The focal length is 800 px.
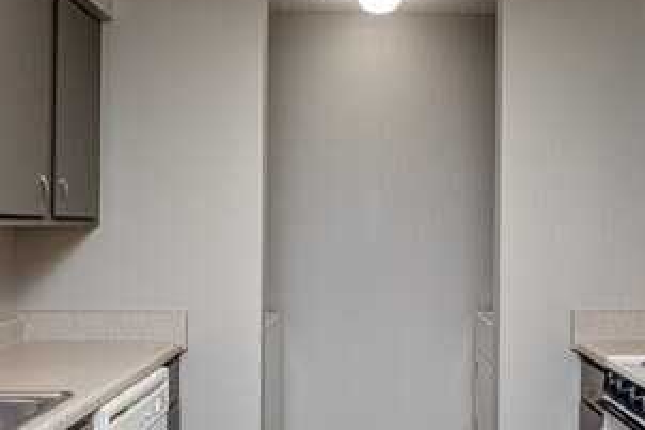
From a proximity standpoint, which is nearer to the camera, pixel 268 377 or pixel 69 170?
pixel 69 170

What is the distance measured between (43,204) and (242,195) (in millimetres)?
772

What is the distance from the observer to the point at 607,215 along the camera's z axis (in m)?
3.09

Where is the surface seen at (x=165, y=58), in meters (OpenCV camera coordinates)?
(-0.61, -0.61, 3.24)

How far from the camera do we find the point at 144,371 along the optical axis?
267 centimetres

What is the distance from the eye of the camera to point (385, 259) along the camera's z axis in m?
4.22

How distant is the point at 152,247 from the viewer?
3.23 meters

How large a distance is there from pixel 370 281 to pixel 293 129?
89 cm

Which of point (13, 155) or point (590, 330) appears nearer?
point (13, 155)

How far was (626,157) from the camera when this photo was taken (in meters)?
3.09

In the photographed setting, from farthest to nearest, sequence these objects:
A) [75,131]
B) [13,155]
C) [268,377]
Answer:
1. [268,377]
2. [75,131]
3. [13,155]

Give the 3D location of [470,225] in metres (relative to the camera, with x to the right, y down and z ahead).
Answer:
(0.79, 0.06, 4.18)

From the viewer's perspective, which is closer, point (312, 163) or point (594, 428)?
point (594, 428)

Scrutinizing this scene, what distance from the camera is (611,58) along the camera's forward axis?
3101 millimetres

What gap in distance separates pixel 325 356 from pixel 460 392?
0.73 metres

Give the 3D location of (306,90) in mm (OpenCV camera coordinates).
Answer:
(-75, -647, 4246)

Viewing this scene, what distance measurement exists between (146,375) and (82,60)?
45.9 inches

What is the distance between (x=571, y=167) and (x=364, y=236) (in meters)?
1.39

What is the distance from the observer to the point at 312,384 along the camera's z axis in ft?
13.9

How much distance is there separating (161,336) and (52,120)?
94 centimetres

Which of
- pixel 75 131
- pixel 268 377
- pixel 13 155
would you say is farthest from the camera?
pixel 268 377

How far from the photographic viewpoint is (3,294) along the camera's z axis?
3.13 meters

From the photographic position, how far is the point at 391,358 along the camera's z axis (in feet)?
13.8
